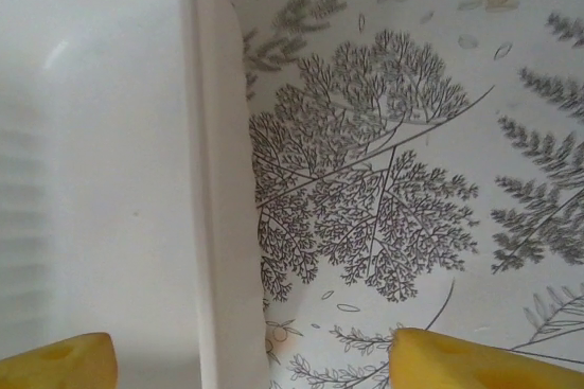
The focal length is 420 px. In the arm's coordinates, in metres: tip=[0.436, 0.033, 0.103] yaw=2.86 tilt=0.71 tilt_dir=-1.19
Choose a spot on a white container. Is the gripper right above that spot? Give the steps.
White container: at (86, 180)
Spot straight below the gripper: (349, 299)
Error right in the image ≈ -0.143 m
Error up in the image ≈ 0.059 m
Image right, in the arm's axes = (cos(yaw), sin(yaw)) = (cos(2.86), sin(2.86)) = (-0.961, 0.278)
Image up, in the arm's axes = (-sin(yaw), cos(yaw)) = (-0.278, -0.961)
Move = error right × image right + error up × image up = -0.143 × (-0.961, 0.278) + 0.059 × (-0.278, -0.961) = (0.121, -0.096) m
New position = tip + move = (0.436, 0.033) + (0.121, -0.096) = (0.557, -0.063) m
Distance to move = √(0.121² + (-0.096)²) = 0.154 m
Lined up (within 0.02 m)? 0.154 ≥ 0.02, so no
